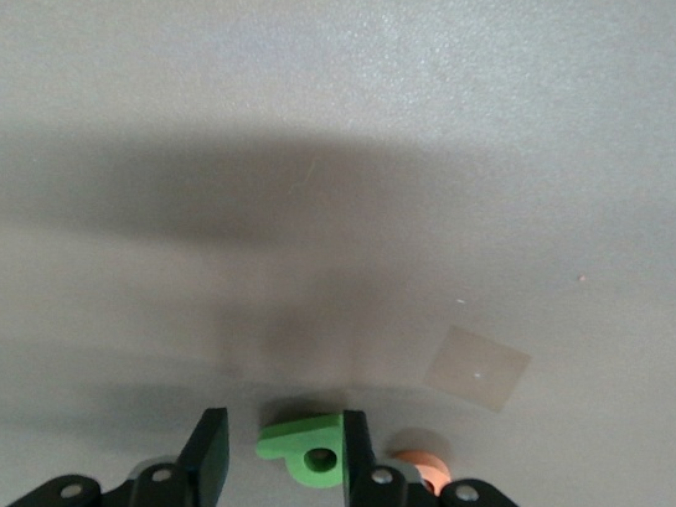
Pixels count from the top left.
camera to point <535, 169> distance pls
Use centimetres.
14.6 centimetres
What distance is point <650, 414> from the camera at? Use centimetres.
16.7 centimetres
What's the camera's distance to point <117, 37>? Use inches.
5.4 inches
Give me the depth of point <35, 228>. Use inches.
6.0 inches
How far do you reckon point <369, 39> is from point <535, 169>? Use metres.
0.062 metres
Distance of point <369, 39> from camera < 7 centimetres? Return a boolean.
False
